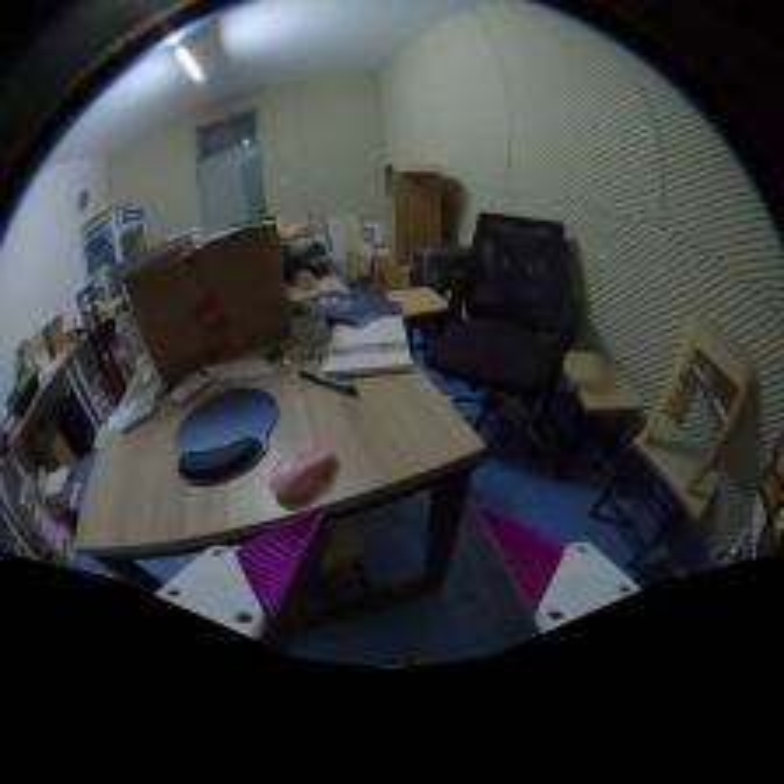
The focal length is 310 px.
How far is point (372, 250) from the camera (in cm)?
274.1
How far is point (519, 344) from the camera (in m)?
1.194
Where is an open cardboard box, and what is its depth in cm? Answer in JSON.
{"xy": [204, 299], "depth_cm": 62.5}
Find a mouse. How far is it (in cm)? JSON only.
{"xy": [309, 474], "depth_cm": 39.0}
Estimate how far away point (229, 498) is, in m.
0.382
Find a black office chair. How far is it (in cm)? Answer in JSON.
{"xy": [512, 295], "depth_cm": 134.6}
